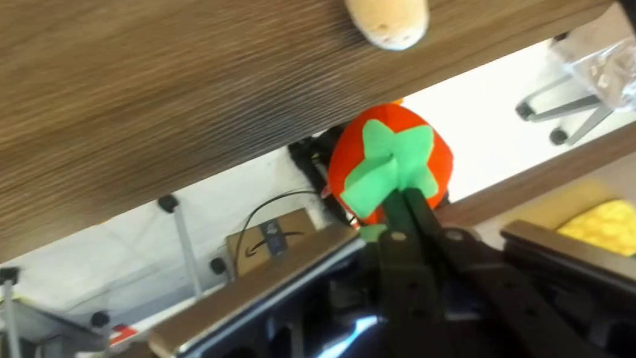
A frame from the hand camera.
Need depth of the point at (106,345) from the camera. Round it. 156 centimeters
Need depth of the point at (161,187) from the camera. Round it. 27 centimeters
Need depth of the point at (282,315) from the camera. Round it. 10 centimeters
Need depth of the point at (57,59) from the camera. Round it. 20 centimeters
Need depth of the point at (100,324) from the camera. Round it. 151 centimeters
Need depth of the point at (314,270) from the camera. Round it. 11 centimeters
